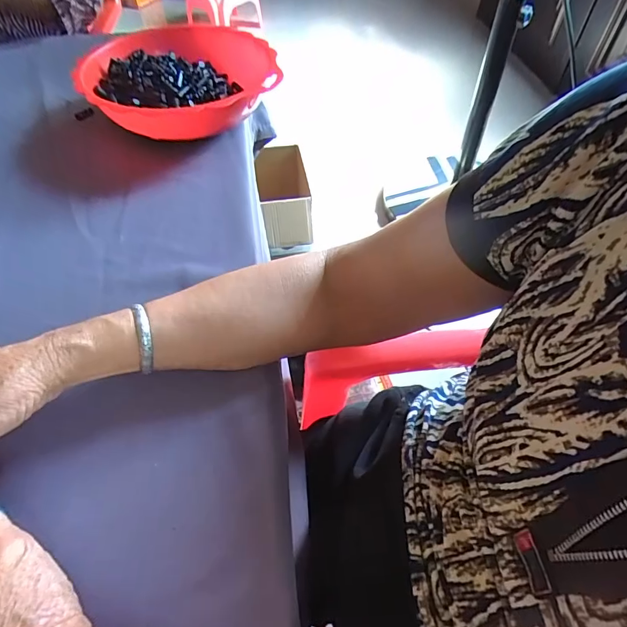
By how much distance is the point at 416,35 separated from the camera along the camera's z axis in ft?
7.54

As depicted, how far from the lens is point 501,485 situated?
21.6 cm

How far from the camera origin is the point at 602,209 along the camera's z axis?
0.617 feet

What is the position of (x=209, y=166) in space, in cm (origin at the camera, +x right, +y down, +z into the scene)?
(-12.6, -17.7, 51.7)

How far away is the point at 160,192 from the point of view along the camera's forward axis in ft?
1.63

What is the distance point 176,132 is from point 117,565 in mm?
441

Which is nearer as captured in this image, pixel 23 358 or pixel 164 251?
pixel 23 358

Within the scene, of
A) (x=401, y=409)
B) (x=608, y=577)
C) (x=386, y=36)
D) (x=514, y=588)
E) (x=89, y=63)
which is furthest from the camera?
(x=386, y=36)

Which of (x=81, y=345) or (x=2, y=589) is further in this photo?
(x=81, y=345)

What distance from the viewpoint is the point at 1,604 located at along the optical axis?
0.21 metres

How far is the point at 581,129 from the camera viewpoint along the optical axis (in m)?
0.20

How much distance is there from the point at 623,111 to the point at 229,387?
29.4 centimetres

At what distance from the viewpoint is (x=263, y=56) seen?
57.5cm

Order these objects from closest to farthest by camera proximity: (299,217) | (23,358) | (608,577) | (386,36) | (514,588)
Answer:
(608,577) < (514,588) < (23,358) < (299,217) < (386,36)

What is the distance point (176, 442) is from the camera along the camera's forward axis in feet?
1.04

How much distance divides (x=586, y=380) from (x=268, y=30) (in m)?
2.56

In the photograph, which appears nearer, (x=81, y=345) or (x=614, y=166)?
(x=614, y=166)

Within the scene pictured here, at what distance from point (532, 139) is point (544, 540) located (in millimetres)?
195

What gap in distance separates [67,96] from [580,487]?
75.0 cm

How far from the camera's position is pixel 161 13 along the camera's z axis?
207.0 centimetres

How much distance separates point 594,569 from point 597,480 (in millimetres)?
34

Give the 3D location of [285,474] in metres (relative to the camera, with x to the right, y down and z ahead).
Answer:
(-0.020, 0.115, 0.308)

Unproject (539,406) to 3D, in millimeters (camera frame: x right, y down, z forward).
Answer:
(109, 45, 206)
